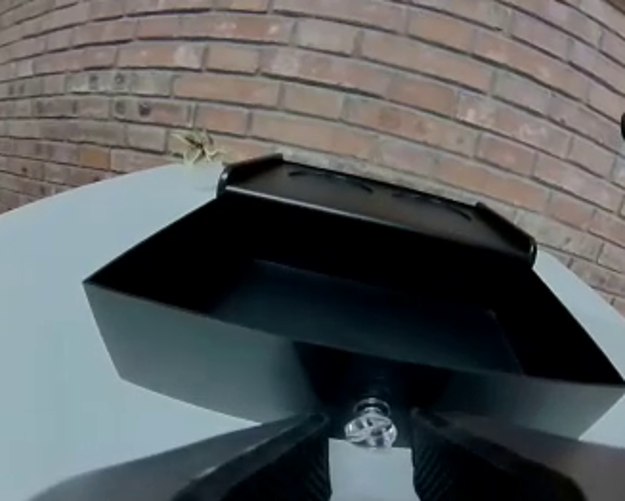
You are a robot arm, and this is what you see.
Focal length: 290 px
Query: closest to cam between the spot at pixel (x=471, y=383) and the spot at pixel (x=278, y=389)?
Result: the spot at pixel (x=471, y=383)
Query: Is the spot at pixel (x=155, y=77) less than 100 centimeters out from the lens?
Result: yes
Query: how far away is the spot at pixel (x=140, y=75) from the spot at pixel (x=115, y=247)
Roughly is fine.
Result: 50 centimeters
Query: What's the depth of the spot at pixel (x=354, y=301) in this frame? Roughly is fine.
Result: 19 centimeters
Query: How far off is the spot at pixel (x=115, y=247) from whoever took this picture? Roughly is fine.
Result: 25 centimeters
Query: How much distance separates the camera from the spot at pixel (x=129, y=64)? Roughly is fine.
Result: 53 centimeters
